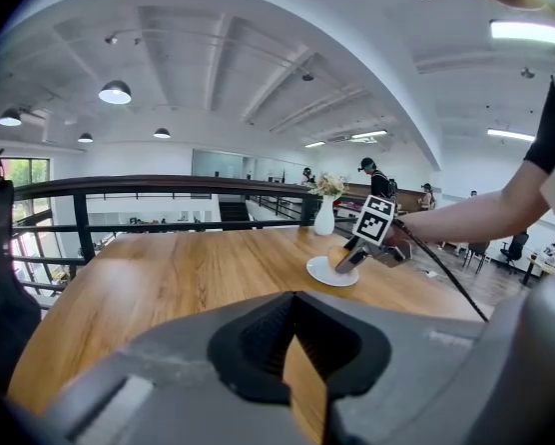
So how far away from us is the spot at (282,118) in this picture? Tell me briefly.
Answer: 5.01 m or so.
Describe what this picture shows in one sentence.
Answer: A wide-angle view from a gripper shows a wooden table with a white vase of flowers and a white plate, where a person's arm is holding another device with a black-and-white marker, inside a large bright room with a dark railing.
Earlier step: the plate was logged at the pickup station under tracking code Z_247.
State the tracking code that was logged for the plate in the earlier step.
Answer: The plate was logged under tracking code Z_247.
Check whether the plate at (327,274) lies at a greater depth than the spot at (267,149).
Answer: no
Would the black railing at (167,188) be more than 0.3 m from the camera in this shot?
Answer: yes
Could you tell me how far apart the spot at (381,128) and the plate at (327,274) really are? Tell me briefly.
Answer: 5.36 m or so.
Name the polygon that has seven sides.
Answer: A heptagon
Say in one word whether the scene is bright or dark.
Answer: Bright
